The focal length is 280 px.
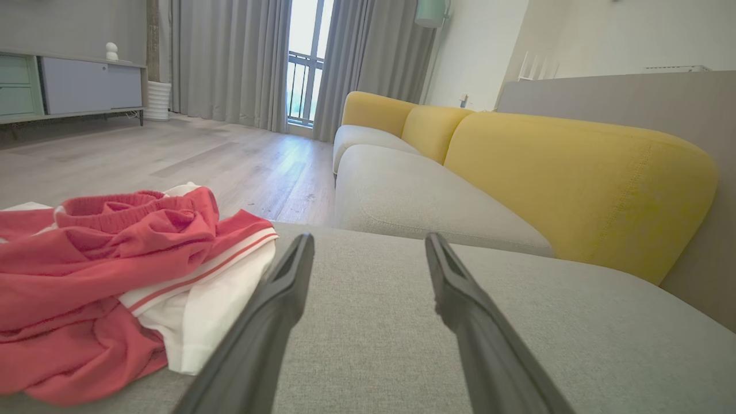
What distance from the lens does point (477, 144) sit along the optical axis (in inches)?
54.11

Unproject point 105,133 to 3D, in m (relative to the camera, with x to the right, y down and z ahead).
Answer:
(-1.915, -0.623, 1.970)

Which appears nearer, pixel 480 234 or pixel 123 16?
pixel 480 234

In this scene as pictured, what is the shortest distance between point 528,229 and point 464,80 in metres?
1.99

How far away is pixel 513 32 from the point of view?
173.6cm

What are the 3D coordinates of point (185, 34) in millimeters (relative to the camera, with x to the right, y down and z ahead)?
(-2061, -2090, 3069)

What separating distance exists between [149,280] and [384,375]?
0.610 feet

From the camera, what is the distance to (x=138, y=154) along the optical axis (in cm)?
172.1

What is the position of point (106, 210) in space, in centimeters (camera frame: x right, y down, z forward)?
(-22.1, -0.7, 22.9)

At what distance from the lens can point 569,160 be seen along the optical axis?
813mm

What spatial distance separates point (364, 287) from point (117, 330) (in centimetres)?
21.3

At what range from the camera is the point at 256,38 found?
318.3 centimetres

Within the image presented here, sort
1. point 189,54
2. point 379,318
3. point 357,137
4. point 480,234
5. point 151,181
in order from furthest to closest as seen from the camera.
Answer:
1. point 189,54
2. point 357,137
3. point 151,181
4. point 480,234
5. point 379,318

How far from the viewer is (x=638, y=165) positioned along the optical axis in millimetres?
644

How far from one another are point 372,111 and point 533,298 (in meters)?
2.66

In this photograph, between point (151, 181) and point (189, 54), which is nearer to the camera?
point (151, 181)

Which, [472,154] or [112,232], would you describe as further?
[472,154]

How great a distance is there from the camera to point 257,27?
3.15m

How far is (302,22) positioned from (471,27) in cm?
201.9

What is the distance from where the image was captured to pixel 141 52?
265.3cm

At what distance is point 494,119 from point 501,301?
3.991ft

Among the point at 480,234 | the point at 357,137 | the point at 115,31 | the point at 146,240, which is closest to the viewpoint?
the point at 146,240

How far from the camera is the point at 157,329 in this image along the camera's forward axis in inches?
7.58
